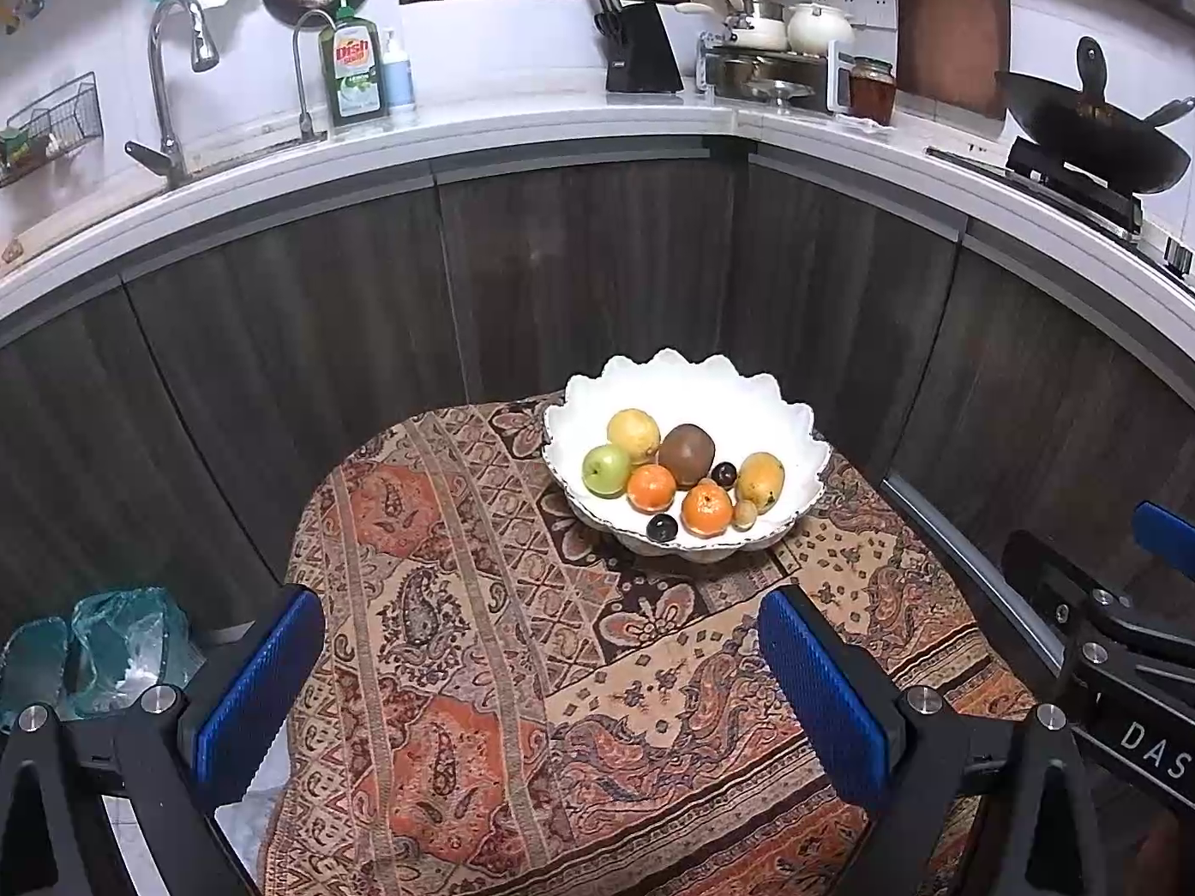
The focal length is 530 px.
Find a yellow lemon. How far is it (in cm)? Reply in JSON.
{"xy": [633, 435], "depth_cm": 51.9}
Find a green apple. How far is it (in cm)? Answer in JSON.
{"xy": [603, 468], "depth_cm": 49.4}
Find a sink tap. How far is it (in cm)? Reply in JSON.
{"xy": [159, 78], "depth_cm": 60.3}
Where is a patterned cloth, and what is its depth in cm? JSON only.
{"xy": [477, 697], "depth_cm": 36.5}
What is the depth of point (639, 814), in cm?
28.6
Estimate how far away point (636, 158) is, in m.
0.626
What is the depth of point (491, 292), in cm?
67.2
